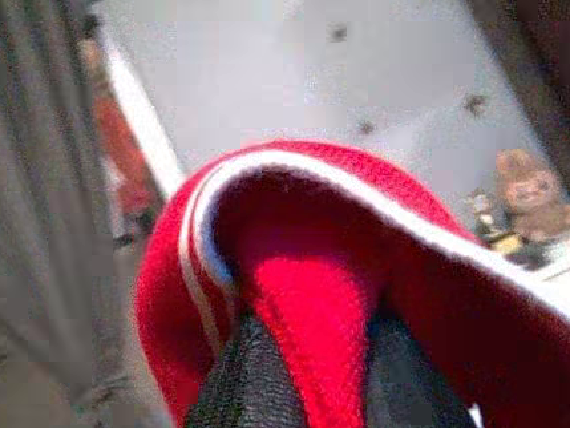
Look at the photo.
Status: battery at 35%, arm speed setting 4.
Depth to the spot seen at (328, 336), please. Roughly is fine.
around 6 cm

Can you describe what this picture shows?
A close view of red cloth with a white stripe between dark gripper fingers, with a pale surface and a brown plush-like figure behind it.

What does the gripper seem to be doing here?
Holding or handling fabric

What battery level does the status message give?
35%

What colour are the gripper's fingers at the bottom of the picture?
Black or dark grey

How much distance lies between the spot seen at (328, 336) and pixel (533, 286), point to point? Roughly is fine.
around 3 cm

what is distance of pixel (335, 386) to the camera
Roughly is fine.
around 6 cm

